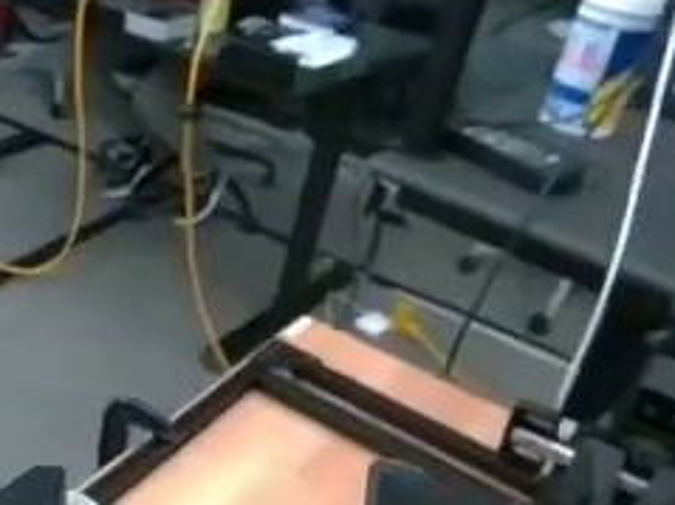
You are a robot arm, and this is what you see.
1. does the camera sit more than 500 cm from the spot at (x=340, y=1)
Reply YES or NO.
NO
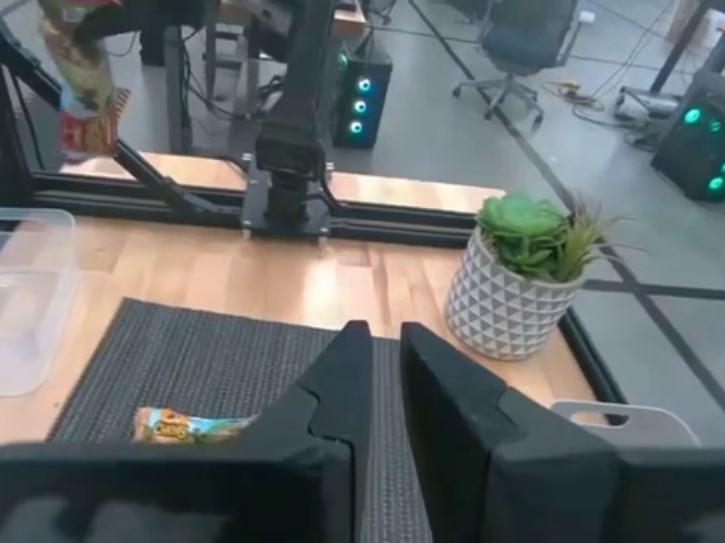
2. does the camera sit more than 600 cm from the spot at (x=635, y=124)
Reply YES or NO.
NO
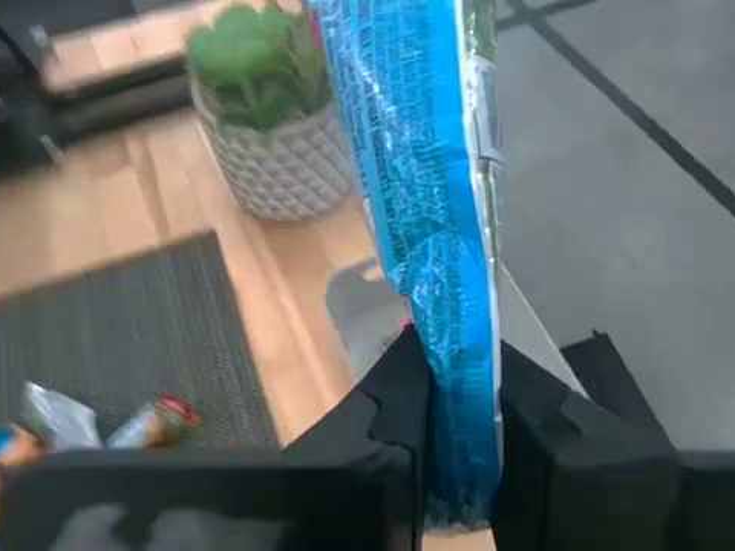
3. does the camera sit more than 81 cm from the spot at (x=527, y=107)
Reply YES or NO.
YES
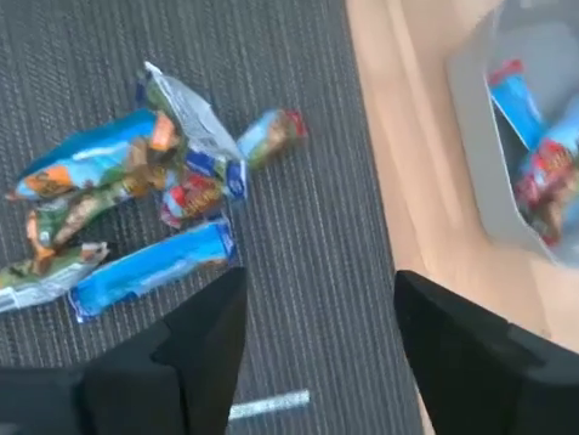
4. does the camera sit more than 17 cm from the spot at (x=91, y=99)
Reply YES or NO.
YES
